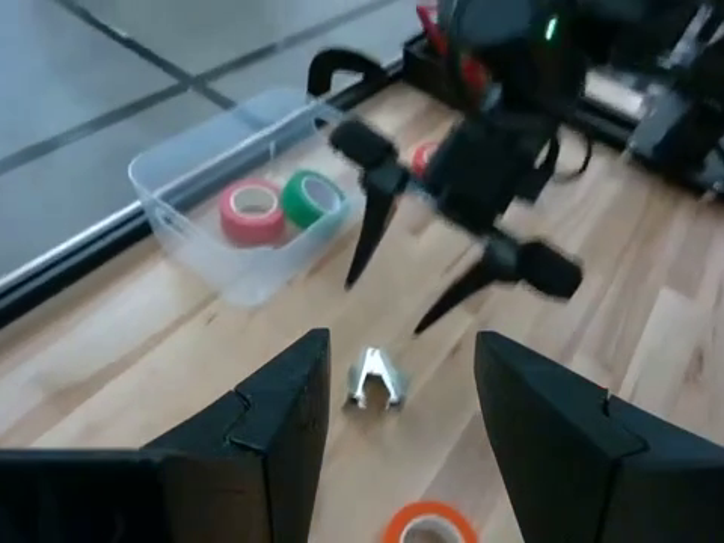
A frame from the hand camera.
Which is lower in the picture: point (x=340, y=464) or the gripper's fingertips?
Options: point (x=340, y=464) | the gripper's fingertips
point (x=340, y=464)
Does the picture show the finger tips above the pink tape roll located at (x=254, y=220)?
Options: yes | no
no
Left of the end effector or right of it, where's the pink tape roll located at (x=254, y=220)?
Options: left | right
left
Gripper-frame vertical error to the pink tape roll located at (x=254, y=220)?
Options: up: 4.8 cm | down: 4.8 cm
down: 4.8 cm
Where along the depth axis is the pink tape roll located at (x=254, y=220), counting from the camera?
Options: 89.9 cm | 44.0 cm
44.0 cm
